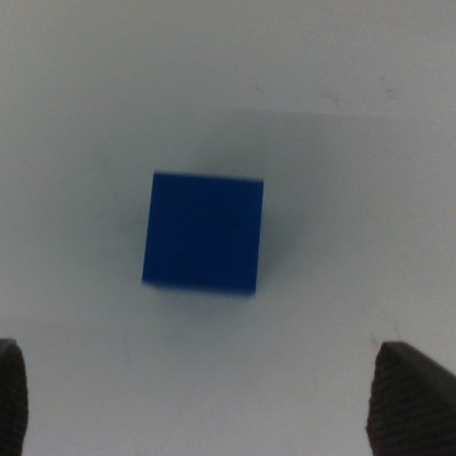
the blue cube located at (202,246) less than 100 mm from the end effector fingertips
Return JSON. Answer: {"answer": false}
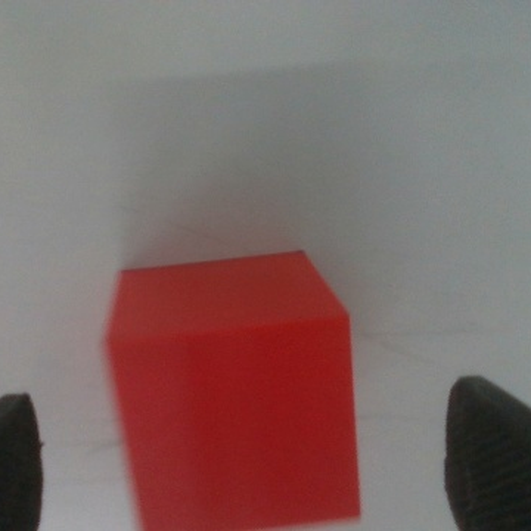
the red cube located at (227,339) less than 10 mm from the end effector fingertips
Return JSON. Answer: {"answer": false}
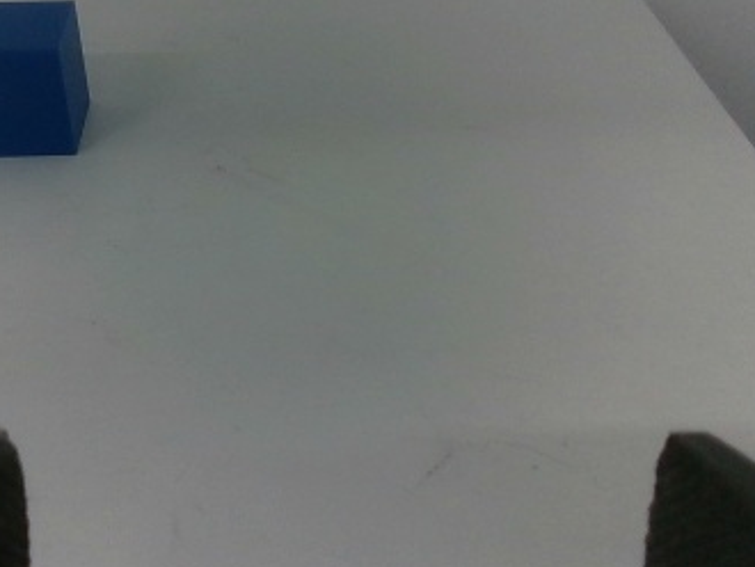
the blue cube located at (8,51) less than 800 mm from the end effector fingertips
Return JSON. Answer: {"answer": true}
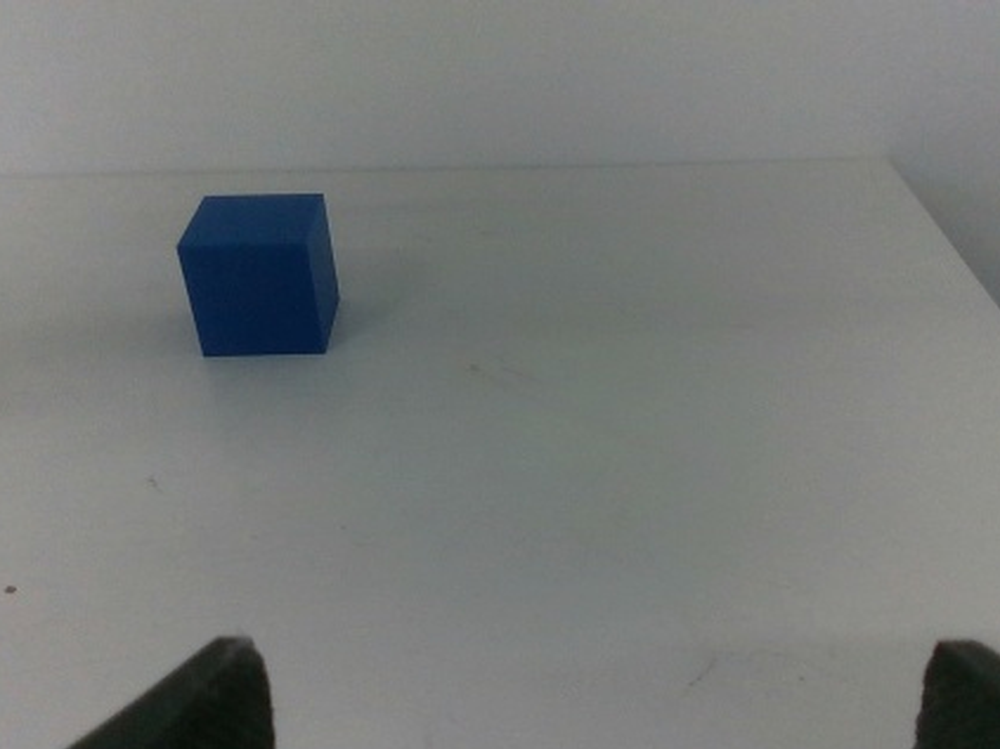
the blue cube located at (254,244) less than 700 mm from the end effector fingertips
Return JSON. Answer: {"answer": true}
